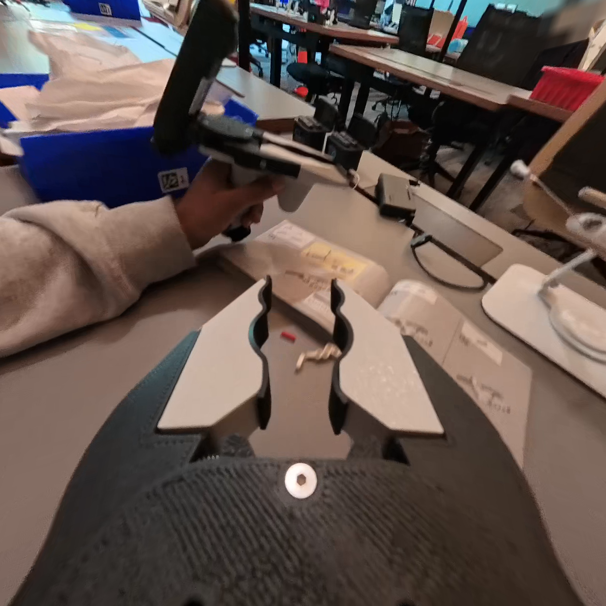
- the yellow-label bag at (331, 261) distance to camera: 33.1 centimeters
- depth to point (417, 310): 27.9 centimeters
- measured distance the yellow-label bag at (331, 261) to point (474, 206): 186.1 centimeters
